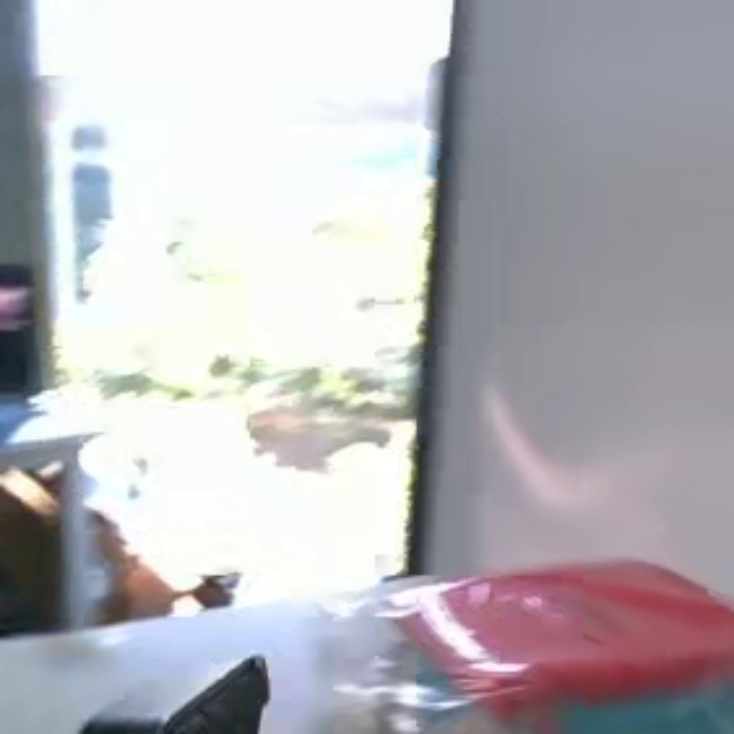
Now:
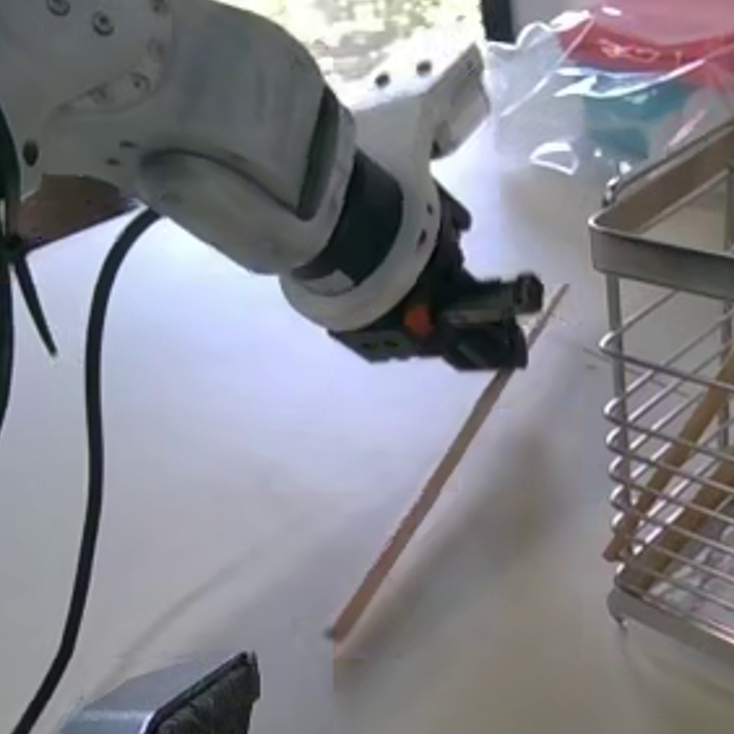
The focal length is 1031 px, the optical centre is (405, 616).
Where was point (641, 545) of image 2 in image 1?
out of view
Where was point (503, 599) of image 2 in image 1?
out of view
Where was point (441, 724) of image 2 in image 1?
out of view
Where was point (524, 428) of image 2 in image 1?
out of view
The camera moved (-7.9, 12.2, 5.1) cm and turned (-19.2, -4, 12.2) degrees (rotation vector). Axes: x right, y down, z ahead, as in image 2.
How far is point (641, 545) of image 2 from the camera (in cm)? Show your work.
Match in image 1: out of view, so can't triangulate
Depth by eye ≈ 31.2 cm
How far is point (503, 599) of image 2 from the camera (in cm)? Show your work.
Match in image 1: out of view, so can't triangulate
Depth by eye ≈ 36.6 cm
